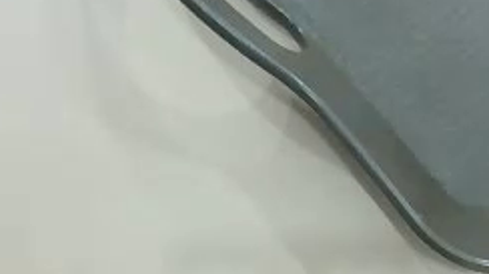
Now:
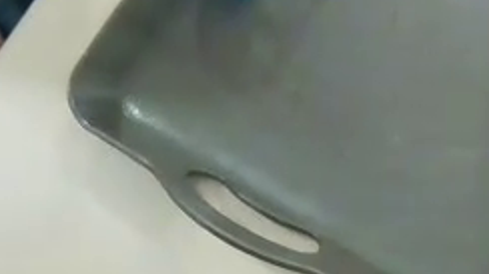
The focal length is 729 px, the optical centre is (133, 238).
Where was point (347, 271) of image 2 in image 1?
[336, 93]
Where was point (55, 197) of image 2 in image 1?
out of view
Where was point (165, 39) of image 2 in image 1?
out of view
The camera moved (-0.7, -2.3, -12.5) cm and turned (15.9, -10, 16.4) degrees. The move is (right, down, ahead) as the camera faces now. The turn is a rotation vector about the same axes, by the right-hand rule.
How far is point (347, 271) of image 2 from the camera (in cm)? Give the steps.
Match in image 1: (336, 93)
Lens distortion: too large to triangulate
Depth by eye ≈ 34.3 cm
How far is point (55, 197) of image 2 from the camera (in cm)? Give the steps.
Match in image 1: out of view, so can't triangulate
Depth by eye ≈ 45.4 cm
